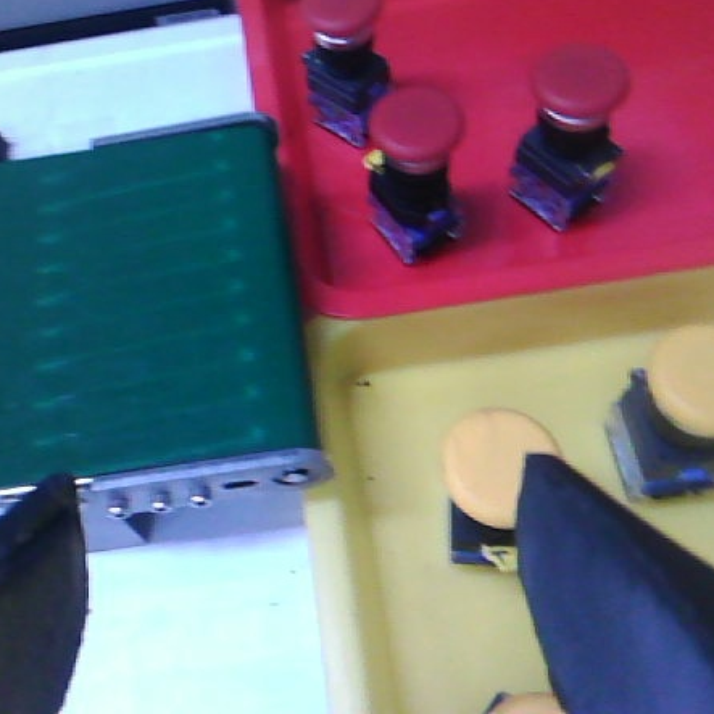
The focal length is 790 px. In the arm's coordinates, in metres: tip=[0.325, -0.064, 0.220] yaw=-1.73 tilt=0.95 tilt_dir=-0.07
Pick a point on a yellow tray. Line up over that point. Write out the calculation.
Yellow tray: pixel (429, 634)
Spot straight below the gripper: (380, 703)
Error right in the image ~ 0.019 m
Error up in the image ~ 0.025 m
Image right, in the arm's axes = (cos(yaw), sin(yaw)) = (cos(-1.73), sin(-1.73)) = (-0.159, -0.987)
Image up, in the arm's axes = (-sin(yaw), cos(yaw)) = (0.987, -0.159)
Move = error right * image right + error up * image up = 0.019 * (-0.159, -0.987) + 0.025 * (0.987, -0.159) = (0.022, -0.023) m
New position = tip + move = (0.325, -0.064) + (0.022, -0.023) = (0.347, -0.087) m
Distance to move = sqrt(0.022**2 + (-0.023)**2) = 0.032 m
Lined up to begin with (within 0.02 m)? 0.032 >= 0.02, so no
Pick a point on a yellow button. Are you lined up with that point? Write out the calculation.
Yellow button: pixel (711, 379)
Spot straight below the gripper: (380, 703)
Error right in the image ~ 0.114 m
Error up in the image ~ 0.083 m
Image right, in the arm's axes = (cos(yaw), sin(yaw)) = (cos(-1.73), sin(-1.73)) = (-0.159, -0.987)
Image up, in the arm's axes = (-sin(yaw), cos(yaw)) = (0.987, -0.159)
Move = error right * image right + error up * image up = 0.114 * (-0.159, -0.987) + 0.083 * (0.987, -0.159) = (0.064, -0.126) m
New position = tip + move = (0.325, -0.064) + (0.064, -0.126) = (0.389, -0.190) m
Distance to move = sqrt(0.064**2 + (-0.126)**2) = 0.141 m
Lined up (within 0.02 m)? 0.141 >= 0.02, so no
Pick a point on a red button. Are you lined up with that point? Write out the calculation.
Red button: pixel (339, 4)
Spot straight below the gripper: (380, 703)
Error right in the image ~ 0.006 m (as if seen from straight overhead; perspective puts the point's pixel left of the landing spot)
Error up in the image ~ 0.274 m
Image right, in the arm's axes = (cos(yaw), sin(yaw)) = (cos(-1.73), sin(-1.73)) = (-0.159, -0.987)
Image up, in the arm's axes = (-sin(yaw), cos(yaw)) = (0.987, -0.159)
Move = error right * image right + error up * image up = 0.006 * (-0.159, -0.987) + 0.274 * (0.987, -0.159) = (0.269, -0.049) m
New position = tip + move = (0.325, -0.064) + (0.269, -0.049) = (0.594, -0.113) m
Distance to move = sqrt(0.269**2 + (-0.049)**2) = 0.273 m
Lined up (within 0.02 m)? 0.273 >= 0.02, so no
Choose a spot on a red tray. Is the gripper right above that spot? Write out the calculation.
Red tray: pixel (705, 16)
Spot straight below the gripper: (380, 703)
Error right in the image ~ 0.198 m
Error up in the image ~ 0.330 m
Image right, in the arm's axes = (cos(yaw), sin(yaw)) = (cos(-1.73), sin(-1.73)) = (-0.159, -0.987)
Image up, in the arm's axes = (-sin(yaw), cos(yaw)) = (0.987, -0.159)
Move = error right * image right + error up * image up = 0.198 * (-0.159, -0.987) + 0.330 * (0.987, -0.159) = (0.294, -0.248) m
New position = tip + move = (0.325, -0.064) + (0.294, -0.248) = (0.619, -0.312) m
Distance to move = sqrt(0.294**2 + (-0.248)**2) = 0.385 m
Lined up (within 0.02 m)? 0.385 >= 0.02, so no
